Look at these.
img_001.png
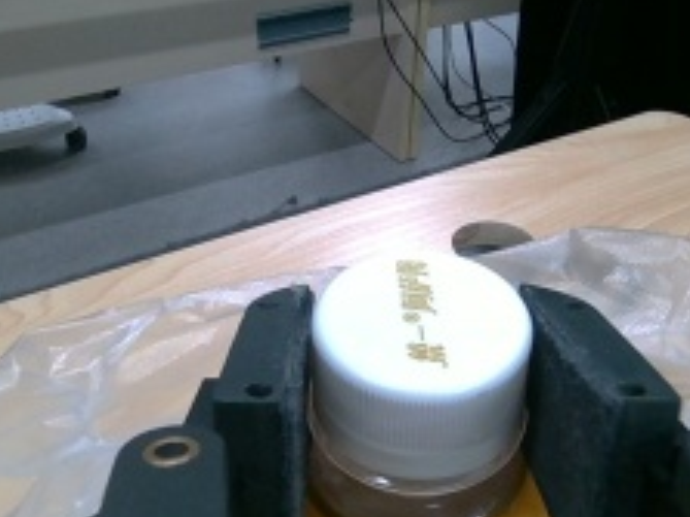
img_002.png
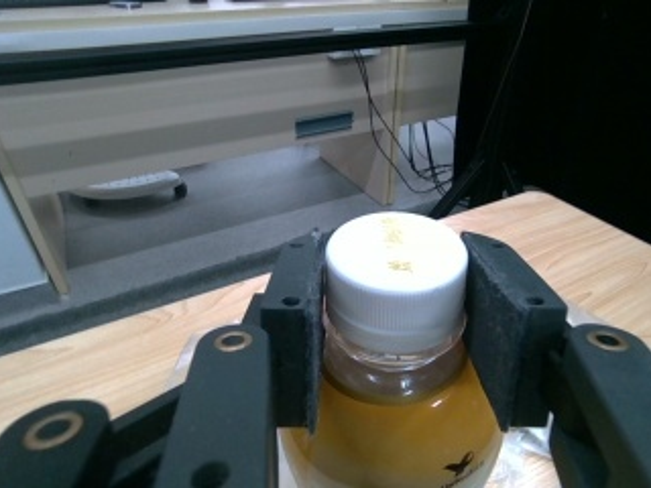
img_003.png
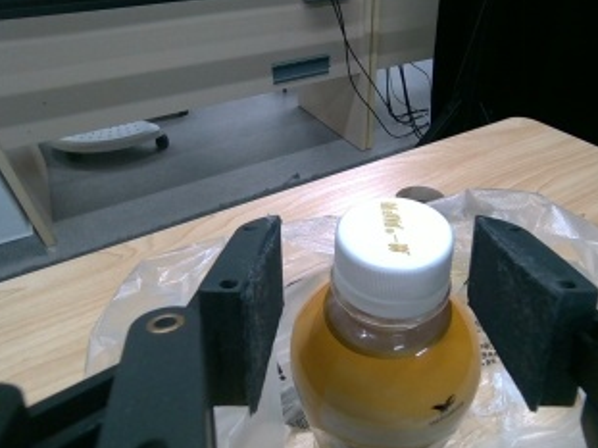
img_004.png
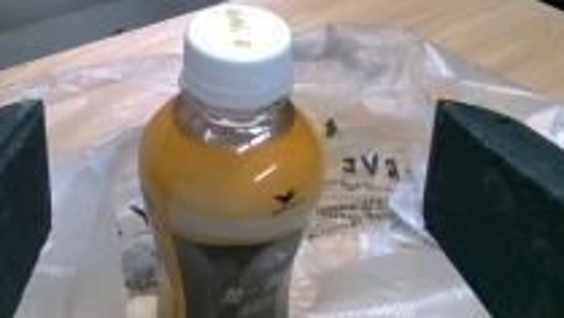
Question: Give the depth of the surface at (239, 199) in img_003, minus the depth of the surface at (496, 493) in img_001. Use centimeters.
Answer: 141.0 cm.

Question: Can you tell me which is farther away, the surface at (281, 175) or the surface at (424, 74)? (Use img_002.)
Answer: The surface at (281, 175).

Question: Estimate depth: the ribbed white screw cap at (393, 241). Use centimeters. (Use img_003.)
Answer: 9.8 cm.

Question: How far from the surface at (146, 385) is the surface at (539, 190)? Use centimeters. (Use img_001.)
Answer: 31.7 cm.

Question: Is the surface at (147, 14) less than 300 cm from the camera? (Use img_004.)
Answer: Yes.

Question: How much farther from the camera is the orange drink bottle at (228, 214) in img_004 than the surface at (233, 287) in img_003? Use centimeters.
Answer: 9.3 cm.

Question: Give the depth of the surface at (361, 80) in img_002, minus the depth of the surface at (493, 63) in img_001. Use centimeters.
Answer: -32.2 cm.

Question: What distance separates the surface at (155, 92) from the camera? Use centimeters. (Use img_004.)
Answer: 27.9 cm.

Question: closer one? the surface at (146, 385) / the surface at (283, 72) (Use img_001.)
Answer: The surface at (146, 385).

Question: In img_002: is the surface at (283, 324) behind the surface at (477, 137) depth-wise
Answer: No.

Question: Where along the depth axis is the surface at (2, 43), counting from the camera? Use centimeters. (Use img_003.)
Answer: 104.1 cm.

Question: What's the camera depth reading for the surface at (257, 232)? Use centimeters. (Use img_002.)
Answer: 163.2 cm.

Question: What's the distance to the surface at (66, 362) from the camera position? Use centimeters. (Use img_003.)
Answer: 27.7 cm.

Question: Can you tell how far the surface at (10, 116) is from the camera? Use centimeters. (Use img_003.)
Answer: 112.4 cm.

